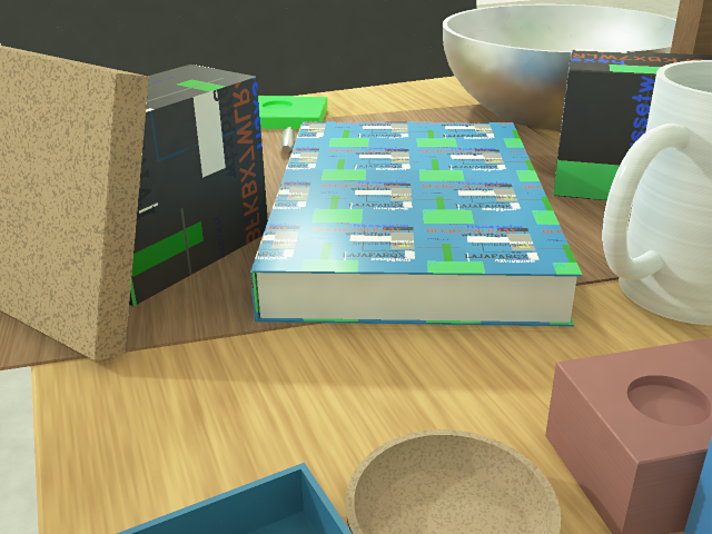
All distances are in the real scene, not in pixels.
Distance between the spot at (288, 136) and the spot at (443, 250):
23.9 cm
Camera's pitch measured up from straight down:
61°
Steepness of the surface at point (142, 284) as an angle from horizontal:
90°
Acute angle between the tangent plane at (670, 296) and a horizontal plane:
90°
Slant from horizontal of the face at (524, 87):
67°
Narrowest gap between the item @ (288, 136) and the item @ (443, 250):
1.2 cm
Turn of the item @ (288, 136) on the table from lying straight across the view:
89°
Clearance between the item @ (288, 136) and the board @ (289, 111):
1.3 cm
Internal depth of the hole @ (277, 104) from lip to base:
0.3 cm
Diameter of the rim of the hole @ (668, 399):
2.6 cm
